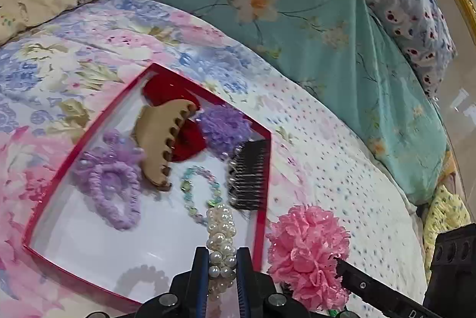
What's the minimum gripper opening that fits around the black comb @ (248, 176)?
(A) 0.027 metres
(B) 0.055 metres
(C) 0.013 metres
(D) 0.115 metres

(B) 0.055 metres

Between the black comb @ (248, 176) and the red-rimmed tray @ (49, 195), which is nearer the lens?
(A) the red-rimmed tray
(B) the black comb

(A) the red-rimmed tray

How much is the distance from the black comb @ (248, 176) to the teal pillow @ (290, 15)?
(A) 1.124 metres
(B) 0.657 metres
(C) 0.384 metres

(C) 0.384 metres

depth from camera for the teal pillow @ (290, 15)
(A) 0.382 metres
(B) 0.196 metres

(A) 0.382 metres

